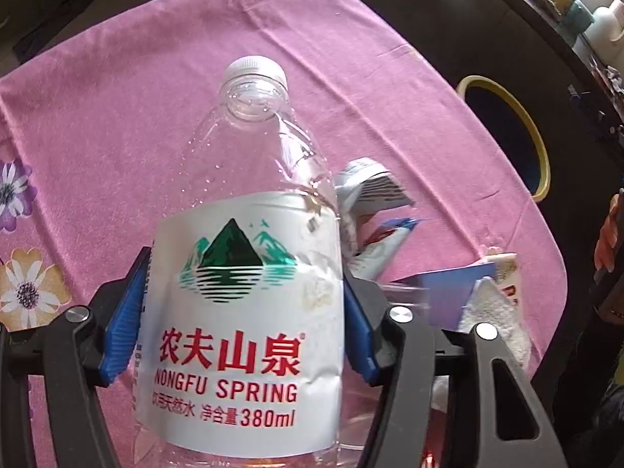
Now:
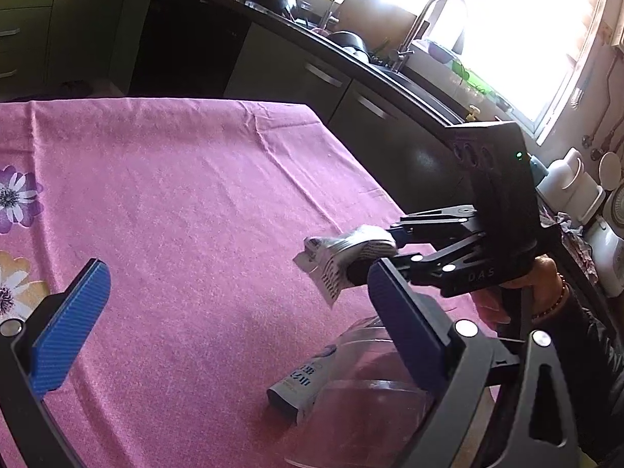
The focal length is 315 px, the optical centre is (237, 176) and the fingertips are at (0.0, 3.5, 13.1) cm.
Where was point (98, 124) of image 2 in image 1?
[63, 75]
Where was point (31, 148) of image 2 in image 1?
[9, 133]
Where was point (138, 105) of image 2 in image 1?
[99, 33]
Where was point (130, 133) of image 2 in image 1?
[98, 68]
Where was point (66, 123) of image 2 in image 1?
[32, 91]
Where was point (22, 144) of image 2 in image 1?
[0, 134]
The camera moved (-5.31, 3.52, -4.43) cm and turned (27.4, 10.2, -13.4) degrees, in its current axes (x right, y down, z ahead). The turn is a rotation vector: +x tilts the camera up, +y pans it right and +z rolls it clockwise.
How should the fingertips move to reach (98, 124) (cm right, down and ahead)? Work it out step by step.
Same point in image 1: (63, 75)
Lens distortion: too large to triangulate
Depth: about 28.2 cm
Right of the camera: about -13.6 cm
Down from the camera: about -5.0 cm
Offset = (right, down, depth) - fingertips = (-13.6, -5.0, 28.2) - (0.0, 3.5, 13.1) = (-13.6, -8.5, 15.1) cm
Between the fingers? no
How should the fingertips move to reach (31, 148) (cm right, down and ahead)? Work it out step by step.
Same point in image 1: (9, 133)
Lens distortion: too large to triangulate
Depth: about 23.3 cm
Right of the camera: about -18.1 cm
Down from the camera: about -2.5 cm
Offset = (right, down, depth) - fingertips = (-18.1, -2.5, 23.3) - (0.0, 3.5, 13.1) = (-18.1, -6.0, 10.2) cm
Between the fingers? no
